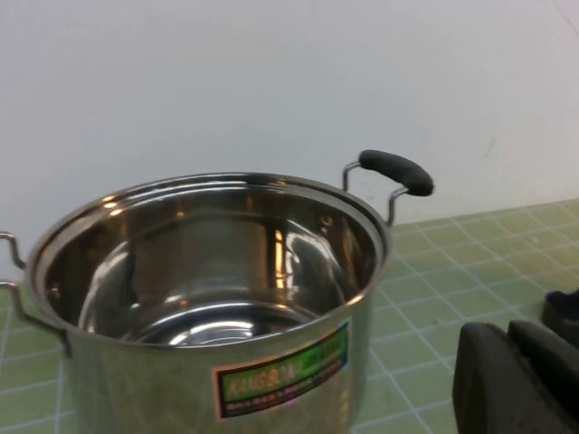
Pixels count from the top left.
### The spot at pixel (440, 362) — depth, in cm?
roughly 45.8 centimeters

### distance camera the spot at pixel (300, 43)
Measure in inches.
roughly 21.6 inches

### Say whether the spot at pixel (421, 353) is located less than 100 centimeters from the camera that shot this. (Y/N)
Y

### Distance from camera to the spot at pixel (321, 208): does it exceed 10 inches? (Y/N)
Y

